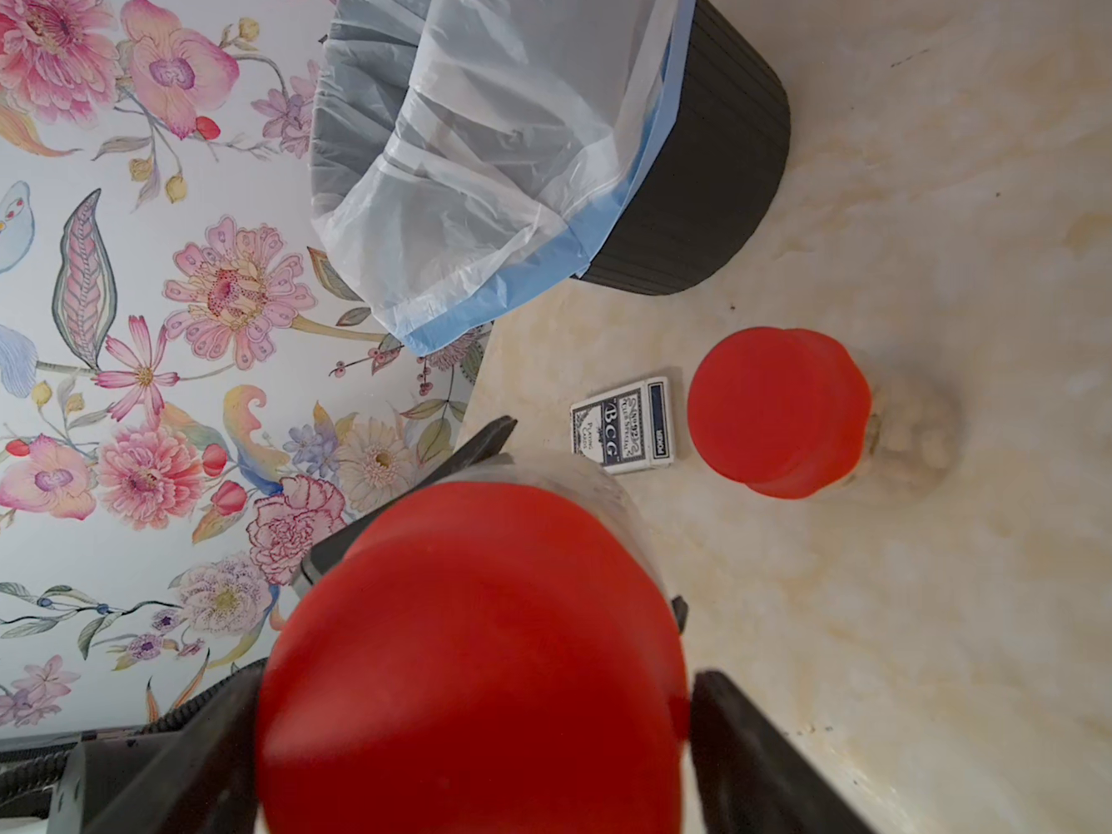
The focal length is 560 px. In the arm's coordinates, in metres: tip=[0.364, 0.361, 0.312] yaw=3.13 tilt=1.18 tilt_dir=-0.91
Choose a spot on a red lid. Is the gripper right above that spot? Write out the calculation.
Red lid: at (468, 695)
Spot straight below the gripper: (482, 714)
Offset right in the picture ≈ 0.018 m (measured in the arm's xy plane; from this camera angle, the point appears left of the landing spot)
Offset up in the picture ≈ 0.006 m
Picture right, in the arm's axes = (cos(yaw), sin(yaw)) = (cos(3.13), sin(3.13)) = (-1.000, 0.012)
Picture up, in the arm's axes = (-sin(yaw), cos(yaw)) = (-0.012, -1.000)
Move = offset right × picture right + offset up × picture up = 0.018 × (-1.000, 0.012) + 0.006 × (-0.012, -1.000) = (-0.018, -0.006) m
Target = tip + move = (0.364, 0.361) + (-0.018, -0.006) = (0.346, 0.355) m
Distance to move = √((-0.018)² + (-0.006)²) = 0.019 m
Lined up (within 0.02 m)? 0.019 < 0.02, so yes
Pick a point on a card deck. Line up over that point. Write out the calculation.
Card deck: at (624, 432)
Spot straight below the gripper: (482, 714)
Offset right in the picture ≈ -0.214 m (measured in the arm's xy plane; from this camera angle, the point appears right of the landing spot)
Offset up in the picture ≈ 0.146 m
Picture right, in the arm's axes = (cos(yaw), sin(yaw)) = (cos(3.13), sin(3.13)) = (-1.000, 0.012)
Picture up, in the arm's axes = (-sin(yaw), cos(yaw)) = (-0.012, -1.000)
Move = offset right × picture right + offset up × picture up = -0.214 × (-1.000, 0.012) + 0.146 × (-0.012, -1.000) = (0.212, -0.149) m
Target = tip + move = (0.364, 0.361) + (0.212, -0.149) = (0.576, 0.212) m
Distance to move = √(0.212² + (-0.149)²) = 0.259 m
Already lined up (within 0.02 m)? 0.259 ≥ 0.02, so no
